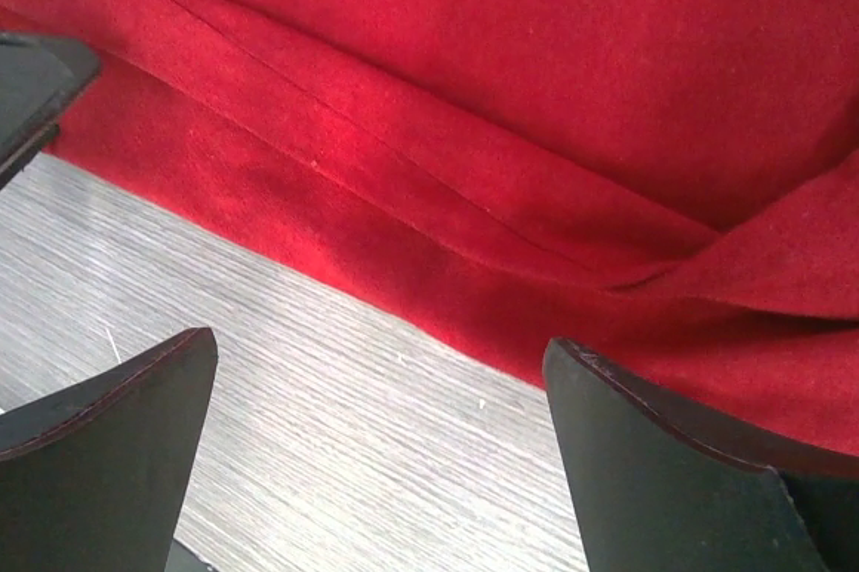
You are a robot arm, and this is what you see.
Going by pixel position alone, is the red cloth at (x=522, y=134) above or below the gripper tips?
In the image, the red cloth at (x=522, y=134) is above the gripper tips.
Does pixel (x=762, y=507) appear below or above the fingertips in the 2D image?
Pixel (x=762, y=507) appears below the fingertips in the 2D image.
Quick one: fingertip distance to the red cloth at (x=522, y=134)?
Around 7.8 cm, I'd say.
